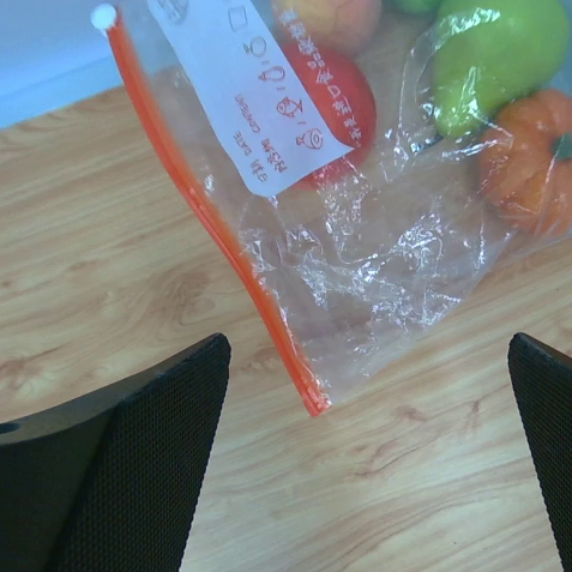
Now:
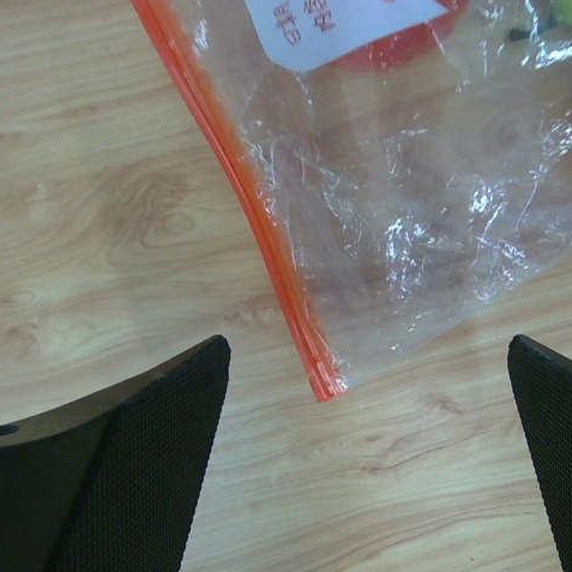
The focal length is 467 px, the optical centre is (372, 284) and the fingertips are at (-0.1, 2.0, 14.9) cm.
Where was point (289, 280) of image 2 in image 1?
[280, 328]
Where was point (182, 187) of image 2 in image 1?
[204, 280]
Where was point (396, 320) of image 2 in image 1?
[360, 350]
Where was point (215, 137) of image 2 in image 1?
[222, 242]
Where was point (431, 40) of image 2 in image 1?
[348, 166]
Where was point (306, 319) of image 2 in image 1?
[295, 356]
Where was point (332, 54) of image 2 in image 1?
[288, 184]
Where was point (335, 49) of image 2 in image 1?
[289, 181]
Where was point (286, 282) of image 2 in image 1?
[278, 331]
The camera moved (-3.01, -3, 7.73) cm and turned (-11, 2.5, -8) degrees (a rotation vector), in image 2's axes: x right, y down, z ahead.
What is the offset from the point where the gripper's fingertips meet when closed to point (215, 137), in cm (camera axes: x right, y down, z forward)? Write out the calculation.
Same point in image 1: (222, 242)
Lens distortion: small, but the point shifts too little to triangulate reliably
Depth by eye ≈ 16.7 cm
Right of the camera = (x - centre x) · depth / focal length = (215 - 372) · 16.7 / 467 = -5.6 cm
Down from the camera = (y - centre y) · depth / focal length = (137 - 284) · 16.7 / 467 = -5.3 cm
Offset = (right, down, depth) - fingertips = (-5.6, -5.3, 16.7) - (-0.1, 2.0, 14.9) = (-5.5, -7.3, 1.8) cm
Between the fingers? no
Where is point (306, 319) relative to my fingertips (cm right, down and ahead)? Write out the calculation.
Same point in image 1: (295, 356)
Lens distortion: small
With the camera's turn undone = (295, 356) rotated by (11, -2.5, 8) degrees = (272, 253)
Parallax in y = 253 - 319 = -66 px
Pixels from centre = 253 - 284 = -31 px
Depth = (focal length · move down - pixels from centre · move ahead) / parallax = (467 · (-3) - (-31) · 7.73) / (-66) = (-1401 - (-239.63)) / (-66) = -1161.37 / (-66) = 17.6 cm
Right of the camera = (x - centre x) · depth / focal length = (306 - 372) · 17.6 / 467 = -2.5 cm
Down from the camera = (y - centre y) · depth / focal length = (319 - 284) · 17.6 / 467 = 1.3 cm
Offset = (right, down, depth) - fingertips = (-2.5, 1.3, 17.6) - (-0.1, 2.0, 14.9) = (-2.4, -0.7, 2.7) cm
Between the fingers? no
